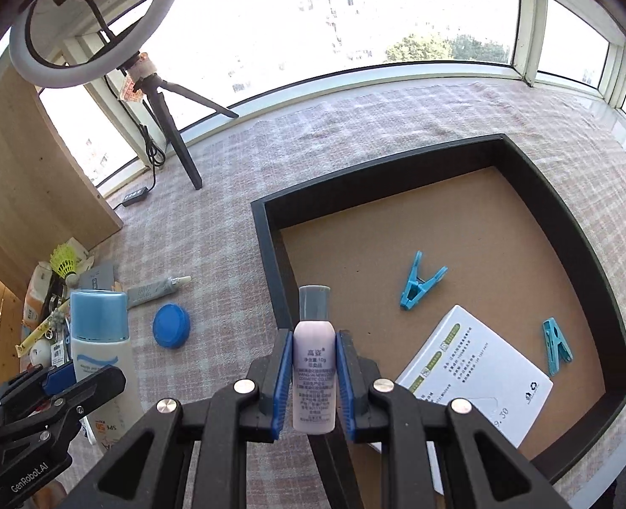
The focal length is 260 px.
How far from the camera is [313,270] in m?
0.248

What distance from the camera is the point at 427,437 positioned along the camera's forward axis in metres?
0.059

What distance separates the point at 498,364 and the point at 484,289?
3.26 inches

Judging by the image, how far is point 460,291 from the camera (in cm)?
20.9

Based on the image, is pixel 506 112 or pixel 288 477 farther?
pixel 506 112

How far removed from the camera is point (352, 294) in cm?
22.9

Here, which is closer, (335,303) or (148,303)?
(335,303)

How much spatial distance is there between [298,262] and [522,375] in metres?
0.226

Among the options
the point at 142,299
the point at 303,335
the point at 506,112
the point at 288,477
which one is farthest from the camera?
the point at 506,112

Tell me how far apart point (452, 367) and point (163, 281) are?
1.008ft

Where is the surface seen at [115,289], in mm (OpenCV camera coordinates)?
(-280, 45, 288)

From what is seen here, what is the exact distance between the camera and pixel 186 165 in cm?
32.4

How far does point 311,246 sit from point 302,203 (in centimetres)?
4.4

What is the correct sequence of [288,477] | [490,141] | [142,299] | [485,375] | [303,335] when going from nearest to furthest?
[303,335], [485,375], [288,477], [490,141], [142,299]

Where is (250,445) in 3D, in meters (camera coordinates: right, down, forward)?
(-0.056, 0.169, 0.181)

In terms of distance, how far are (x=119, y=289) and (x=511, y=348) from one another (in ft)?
1.476

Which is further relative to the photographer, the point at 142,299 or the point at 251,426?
the point at 142,299

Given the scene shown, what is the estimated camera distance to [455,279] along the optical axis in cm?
21.5

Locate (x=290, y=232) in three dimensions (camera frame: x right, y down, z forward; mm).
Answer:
(-24, -23, 274)

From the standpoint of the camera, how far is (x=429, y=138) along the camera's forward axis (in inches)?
12.15

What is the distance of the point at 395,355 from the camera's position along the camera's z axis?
196mm

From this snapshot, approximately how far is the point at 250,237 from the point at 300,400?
212 millimetres

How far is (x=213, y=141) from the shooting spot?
0.404 metres
